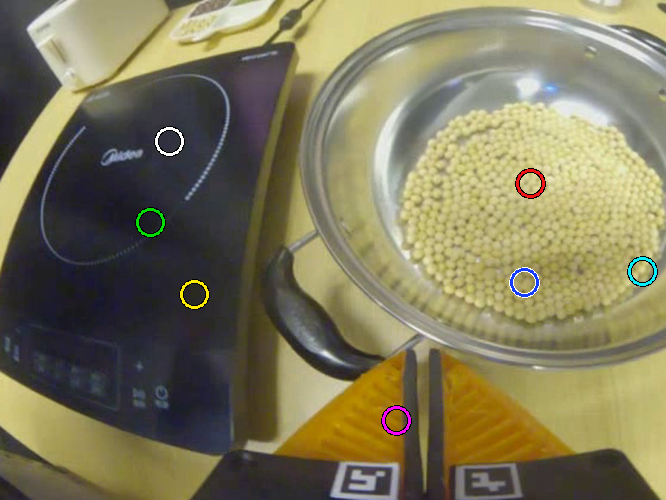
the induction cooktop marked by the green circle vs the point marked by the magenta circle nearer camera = the point marked by the magenta circle
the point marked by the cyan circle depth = 18.4 cm
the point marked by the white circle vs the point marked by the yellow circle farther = the point marked by the white circle
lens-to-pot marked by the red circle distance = 23.8 cm
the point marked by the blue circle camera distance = 21.0 cm
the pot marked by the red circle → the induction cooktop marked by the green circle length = 26.2 cm
